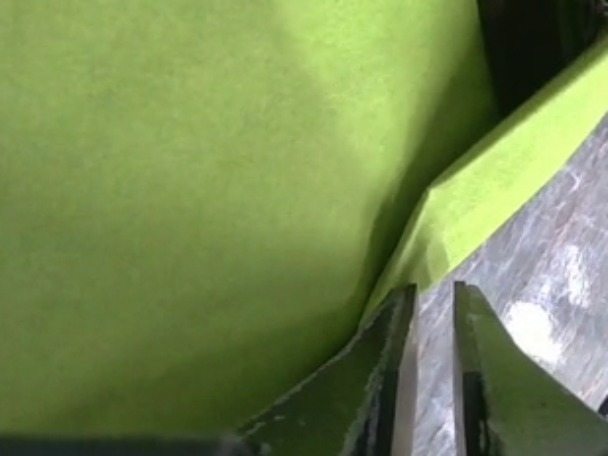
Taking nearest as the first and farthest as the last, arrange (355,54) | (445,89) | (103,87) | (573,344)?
(103,87)
(355,54)
(445,89)
(573,344)

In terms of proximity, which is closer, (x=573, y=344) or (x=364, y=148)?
(x=364, y=148)

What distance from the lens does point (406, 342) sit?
0.408ft

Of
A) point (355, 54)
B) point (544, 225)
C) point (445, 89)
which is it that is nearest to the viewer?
point (355, 54)

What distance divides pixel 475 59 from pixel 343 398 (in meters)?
0.072

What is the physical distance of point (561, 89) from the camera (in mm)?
142

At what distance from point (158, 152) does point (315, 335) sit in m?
0.053

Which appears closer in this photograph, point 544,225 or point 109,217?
point 109,217

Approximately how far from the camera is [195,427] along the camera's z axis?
0.123 metres

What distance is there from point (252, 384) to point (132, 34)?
0.063 metres

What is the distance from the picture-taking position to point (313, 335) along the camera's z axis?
13.6 cm

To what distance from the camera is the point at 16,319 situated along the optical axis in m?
0.093

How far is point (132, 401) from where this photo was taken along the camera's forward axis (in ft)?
0.365

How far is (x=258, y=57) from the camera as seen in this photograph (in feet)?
0.331

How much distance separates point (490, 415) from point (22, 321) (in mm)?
54

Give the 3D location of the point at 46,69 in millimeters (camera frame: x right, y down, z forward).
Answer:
(-26, -16, 83)

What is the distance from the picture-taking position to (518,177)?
0.151m

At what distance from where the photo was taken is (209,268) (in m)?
0.111

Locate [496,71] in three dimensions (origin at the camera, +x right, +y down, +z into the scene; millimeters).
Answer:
(36, -30, 141)

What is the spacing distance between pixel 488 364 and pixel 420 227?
1.61 inches

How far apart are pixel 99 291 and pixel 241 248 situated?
2.2 cm

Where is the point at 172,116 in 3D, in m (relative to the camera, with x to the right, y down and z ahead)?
(-0.015, -0.013, 0.095)

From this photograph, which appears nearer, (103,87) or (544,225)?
(103,87)
